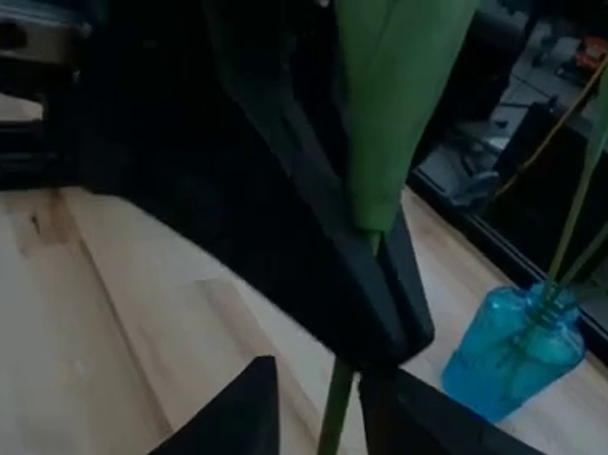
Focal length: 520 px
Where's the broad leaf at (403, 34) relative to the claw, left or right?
Right
